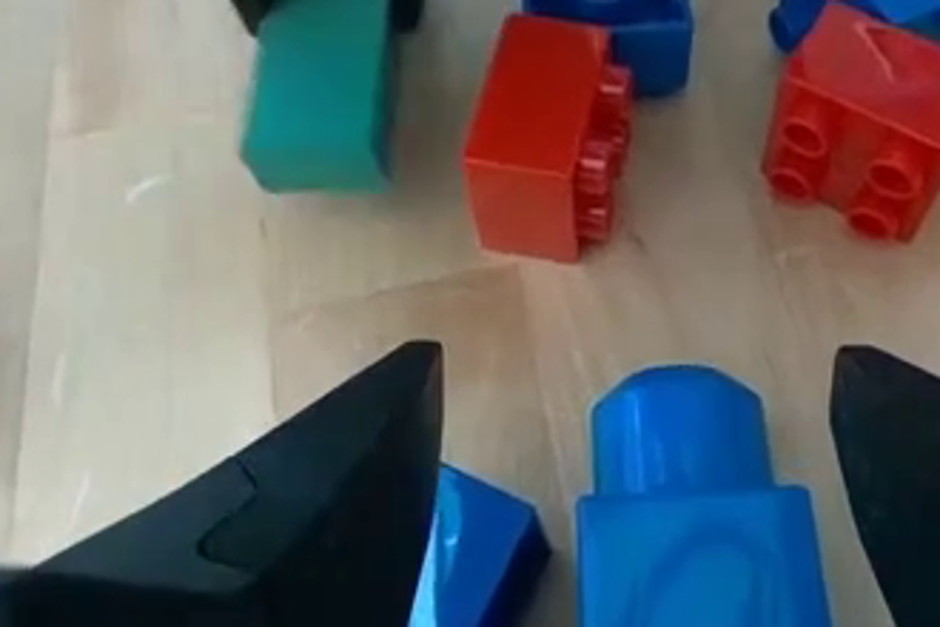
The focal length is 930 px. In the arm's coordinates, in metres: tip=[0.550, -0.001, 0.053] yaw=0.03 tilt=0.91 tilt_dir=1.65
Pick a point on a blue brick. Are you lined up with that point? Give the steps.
Blue brick: at (682, 554)
Going straight down, the gripper lands at: (645, 461)
Offset right in the picture ≈ 0.005 m
Offset up in the picture ≈ -0.013 m
Picture right, in the arm's axes = (cos(yaw), sin(yaw)) = (cos(0.03), sin(0.03)) = (1.000, 0.030)
Picture up, in the arm's axes = (-sin(yaw), cos(yaw)) = (-0.030, 1.000)
Move = offset right · picture right + offset up · picture up = 0.005 · (1.000, 0.030) + (-0.013) · (-0.030, 1.000) = (0.005, -0.013) m
New position = tip + move = (0.550, -0.001) + (0.005, -0.013) = (0.555, -0.014) m
Distance to move = √(0.005² + (-0.013)²) = 0.014 m
Lined up (within 0.02 m)? 0.014 < 0.02, so yes
